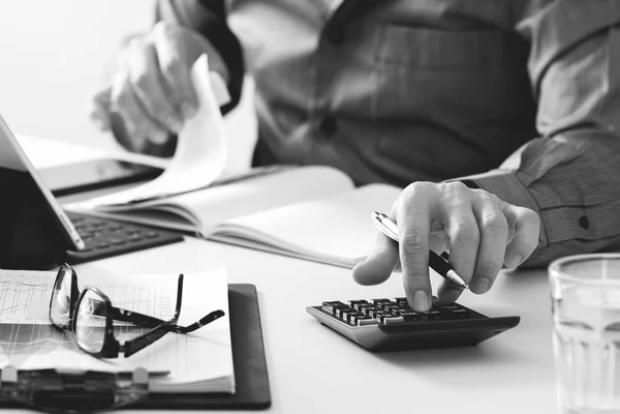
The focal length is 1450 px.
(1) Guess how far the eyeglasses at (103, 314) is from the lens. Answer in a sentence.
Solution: The eyeglasses at (103, 314) lies at roughly 113.8 cm from the camera.
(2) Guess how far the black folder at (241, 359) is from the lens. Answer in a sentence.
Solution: The black folder at (241, 359) lies at roughly 112.2 cm from the camera.
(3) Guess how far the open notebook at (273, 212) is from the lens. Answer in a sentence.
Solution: The open notebook at (273, 212) lies at roughly 151.9 cm from the camera.
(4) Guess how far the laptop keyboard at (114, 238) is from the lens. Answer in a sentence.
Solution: The laptop keyboard at (114, 238) lies at roughly 146.9 cm from the camera.
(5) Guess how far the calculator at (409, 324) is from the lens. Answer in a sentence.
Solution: The calculator at (409, 324) lies at roughly 113.2 cm from the camera.
